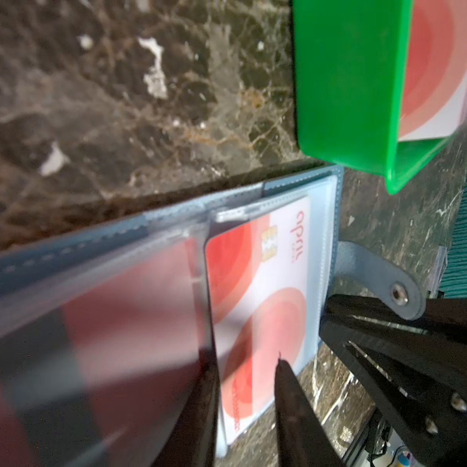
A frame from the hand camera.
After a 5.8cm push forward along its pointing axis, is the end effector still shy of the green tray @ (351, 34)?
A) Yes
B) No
B
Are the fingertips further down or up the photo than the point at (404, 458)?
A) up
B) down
A
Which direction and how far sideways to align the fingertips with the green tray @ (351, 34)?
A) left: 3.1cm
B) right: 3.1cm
B
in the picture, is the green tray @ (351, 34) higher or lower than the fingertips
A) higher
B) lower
A
